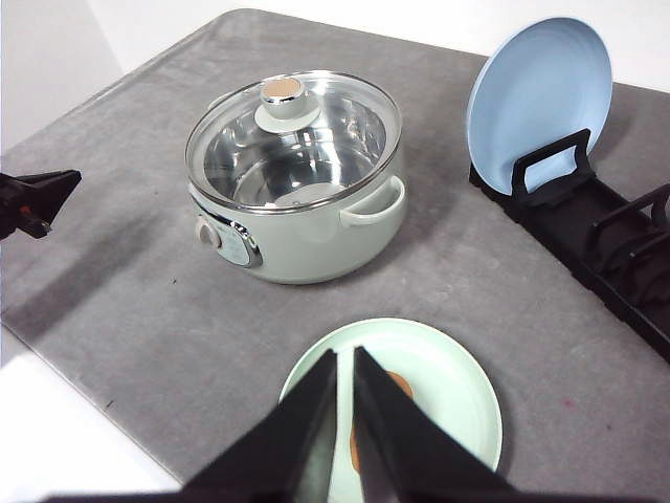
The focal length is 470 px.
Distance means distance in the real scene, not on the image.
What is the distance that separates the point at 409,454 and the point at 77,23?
172.0 cm

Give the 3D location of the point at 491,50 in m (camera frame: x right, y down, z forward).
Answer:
(0.255, -0.345, 0.825)

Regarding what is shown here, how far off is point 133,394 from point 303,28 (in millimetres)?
782

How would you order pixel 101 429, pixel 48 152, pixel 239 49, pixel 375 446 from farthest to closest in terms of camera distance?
pixel 239 49
pixel 48 152
pixel 101 429
pixel 375 446

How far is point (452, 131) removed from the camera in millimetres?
706

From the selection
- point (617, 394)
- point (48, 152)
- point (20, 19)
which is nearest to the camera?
point (617, 394)

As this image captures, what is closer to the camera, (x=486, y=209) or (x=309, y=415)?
(x=309, y=415)

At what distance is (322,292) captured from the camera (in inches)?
21.58

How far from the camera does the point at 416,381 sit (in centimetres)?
46.0

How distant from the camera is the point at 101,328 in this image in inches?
21.85

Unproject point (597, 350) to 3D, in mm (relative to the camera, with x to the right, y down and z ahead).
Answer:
(248, 98, 466)

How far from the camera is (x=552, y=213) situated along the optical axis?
1.874 feet

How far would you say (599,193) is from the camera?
578mm

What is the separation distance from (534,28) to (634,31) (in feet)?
0.964

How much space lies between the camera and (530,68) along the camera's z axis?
53.8 cm

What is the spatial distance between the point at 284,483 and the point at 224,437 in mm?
427

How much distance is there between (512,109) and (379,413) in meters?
0.540

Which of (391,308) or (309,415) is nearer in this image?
(309,415)

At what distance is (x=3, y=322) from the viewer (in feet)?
1.898

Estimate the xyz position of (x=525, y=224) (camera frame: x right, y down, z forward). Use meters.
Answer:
(0.217, -0.030, 0.570)

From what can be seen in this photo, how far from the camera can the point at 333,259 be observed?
1.653ft

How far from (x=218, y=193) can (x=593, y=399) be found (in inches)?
16.30

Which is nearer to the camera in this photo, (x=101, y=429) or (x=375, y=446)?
(x=375, y=446)
